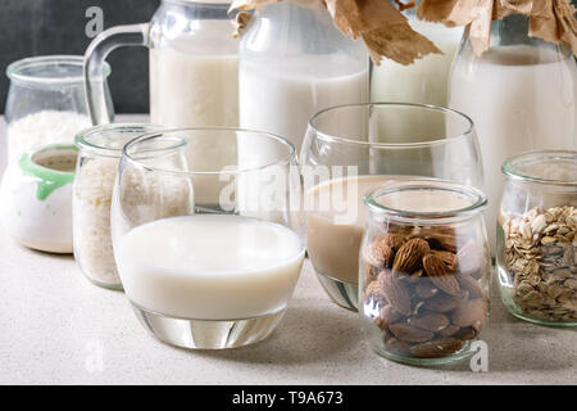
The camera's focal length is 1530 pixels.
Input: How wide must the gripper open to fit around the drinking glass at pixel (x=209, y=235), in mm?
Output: about 106 millimeters
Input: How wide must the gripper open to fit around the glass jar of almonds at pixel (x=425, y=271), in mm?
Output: about 71 millimeters
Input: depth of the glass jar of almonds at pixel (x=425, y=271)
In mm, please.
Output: about 823 millimeters
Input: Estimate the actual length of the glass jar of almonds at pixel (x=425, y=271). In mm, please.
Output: about 100 millimeters
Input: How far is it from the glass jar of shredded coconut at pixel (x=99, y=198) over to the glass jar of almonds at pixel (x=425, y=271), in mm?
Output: about 220 millimeters
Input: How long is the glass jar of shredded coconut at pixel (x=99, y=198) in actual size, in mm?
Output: about 95 millimeters
